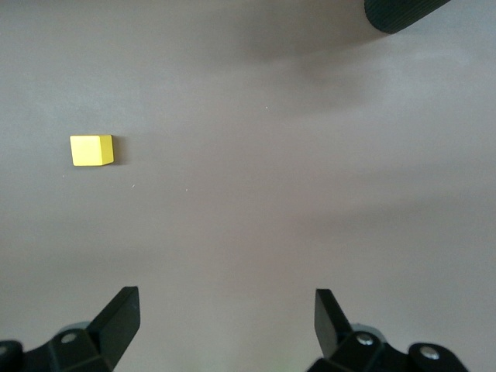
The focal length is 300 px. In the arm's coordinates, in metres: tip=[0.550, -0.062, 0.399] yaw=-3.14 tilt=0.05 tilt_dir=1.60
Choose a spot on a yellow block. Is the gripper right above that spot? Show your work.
Yellow block: pixel (91, 150)
Going straight down, the gripper lands at: (241, 182)
Offset right in the image ≈ -0.249 m
Offset up in the image ≈ 0.064 m
Image right, in the arm's axes = (cos(yaw), sin(yaw)) = (cos(-3.14), sin(-3.14)) = (-1.000, -0.002)
Image up, in the arm's axes = (-sin(yaw), cos(yaw)) = (0.002, -1.000)
Move = offset right × image right + offset up × image up = -0.249 × (-1.000, -0.002) + 0.064 × (0.002, -1.000) = (0.249, -0.064) m
Goal = tip + move = (0.550, -0.062) + (0.249, -0.064) = (0.799, -0.126) m
Length of the move = √(0.249² + (-0.064)²) = 0.257 m
Lined up (within 0.02 m)? 0.257 ≥ 0.02, so no
